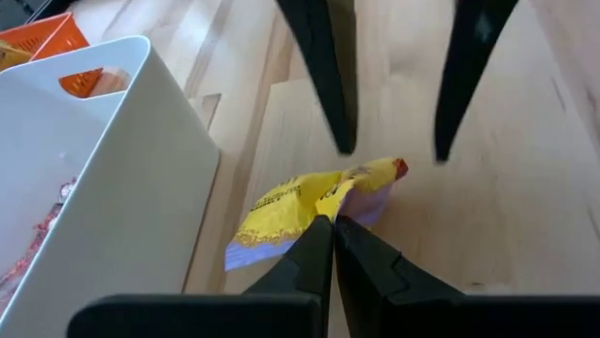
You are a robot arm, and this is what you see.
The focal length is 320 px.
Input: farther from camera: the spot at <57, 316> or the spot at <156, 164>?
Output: the spot at <156, 164>
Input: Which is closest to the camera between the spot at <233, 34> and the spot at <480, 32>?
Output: the spot at <480, 32>
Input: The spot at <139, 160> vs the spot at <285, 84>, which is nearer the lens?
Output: the spot at <139, 160>
